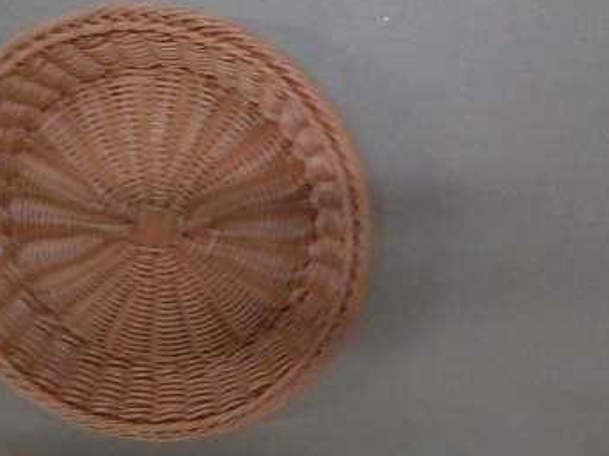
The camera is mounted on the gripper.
the depth at the basket @ (x=148, y=224)?
Answer: About 49.0 cm from the camera.
Depth estimate for the surface at (x=150, y=201), please.
Answer: It's roughly 48.6 cm from the lens.
If I'm looking through this camera, how far away is the surface at (x=119, y=385)?
Answer: 50.1 cm or so.
